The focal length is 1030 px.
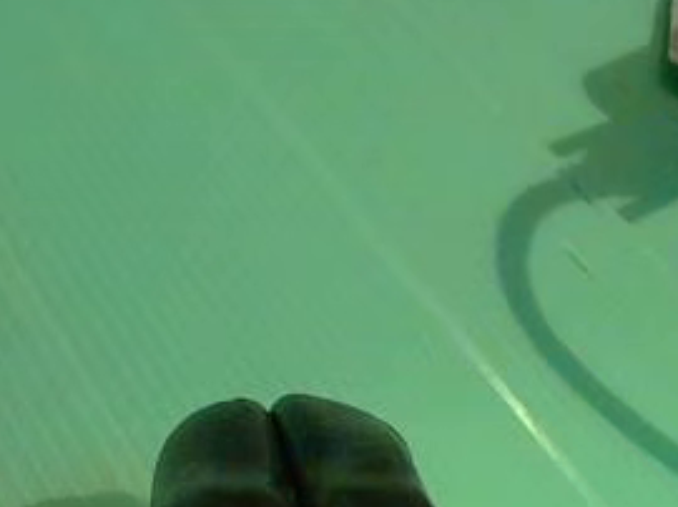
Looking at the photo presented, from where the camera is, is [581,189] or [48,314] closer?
[48,314]

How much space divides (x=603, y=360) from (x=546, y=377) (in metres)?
0.014

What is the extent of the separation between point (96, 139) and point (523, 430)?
3.37 inches

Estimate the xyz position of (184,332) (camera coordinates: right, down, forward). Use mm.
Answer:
(-23, 12, 153)

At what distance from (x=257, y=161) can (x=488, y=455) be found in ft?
0.215

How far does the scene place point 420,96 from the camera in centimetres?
21.5

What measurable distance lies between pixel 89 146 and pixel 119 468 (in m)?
0.062

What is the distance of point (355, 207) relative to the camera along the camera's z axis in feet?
0.611

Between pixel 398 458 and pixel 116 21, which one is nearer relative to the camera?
pixel 398 458

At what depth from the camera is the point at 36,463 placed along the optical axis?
0.129m

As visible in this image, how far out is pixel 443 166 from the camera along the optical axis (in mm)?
203

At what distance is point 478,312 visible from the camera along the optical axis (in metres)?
0.180

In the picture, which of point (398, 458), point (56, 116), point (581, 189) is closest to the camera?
point (398, 458)

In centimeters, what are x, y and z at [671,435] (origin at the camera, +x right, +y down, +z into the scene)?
(5.5, 3.1, 17.8)

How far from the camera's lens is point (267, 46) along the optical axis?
208 millimetres

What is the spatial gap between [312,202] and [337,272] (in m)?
0.016

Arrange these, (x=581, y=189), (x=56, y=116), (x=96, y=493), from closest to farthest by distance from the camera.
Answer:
(x=96, y=493), (x=56, y=116), (x=581, y=189)

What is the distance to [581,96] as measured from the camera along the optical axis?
237 mm

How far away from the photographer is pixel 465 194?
0.200 m

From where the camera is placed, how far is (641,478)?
0.169m

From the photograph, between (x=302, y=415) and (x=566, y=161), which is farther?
(x=566, y=161)

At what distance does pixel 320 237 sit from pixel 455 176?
1.45 inches

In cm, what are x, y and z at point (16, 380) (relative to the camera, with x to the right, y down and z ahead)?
(-4.5, 1.7, 13.6)
